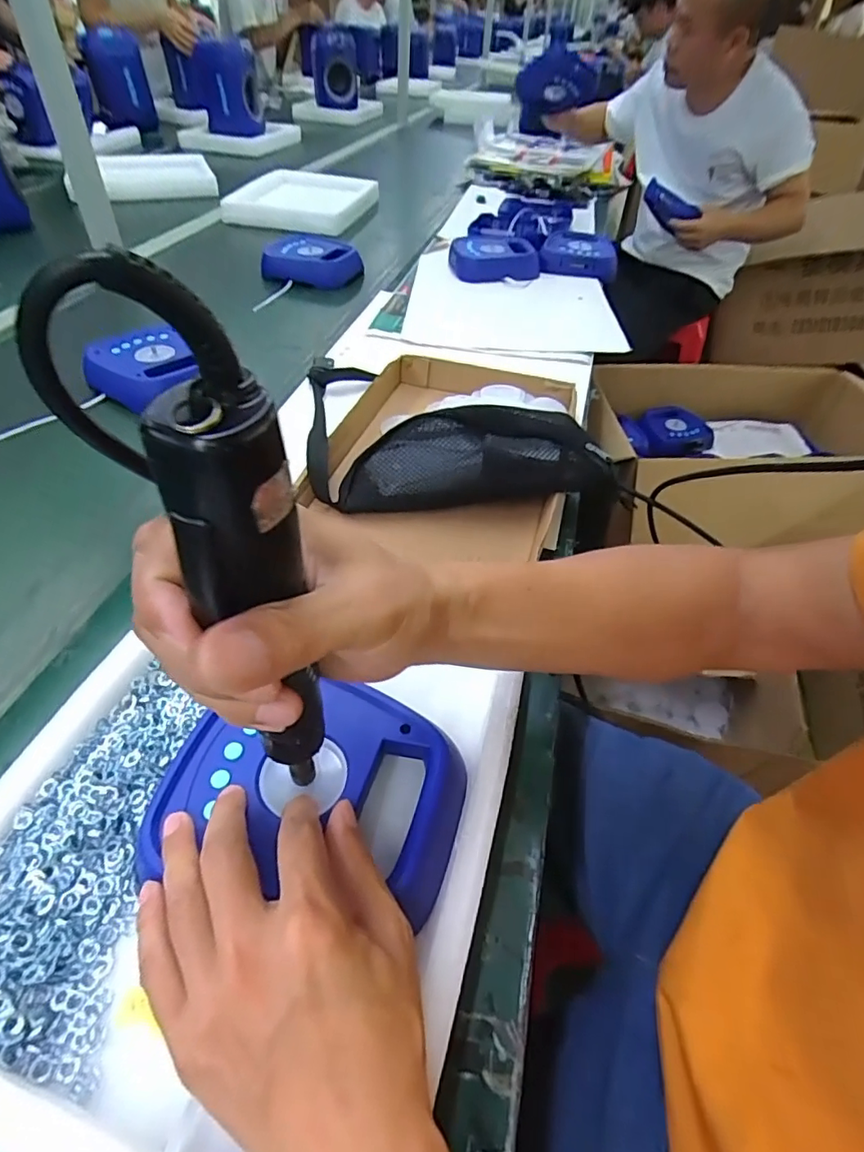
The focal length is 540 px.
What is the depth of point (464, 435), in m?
0.56
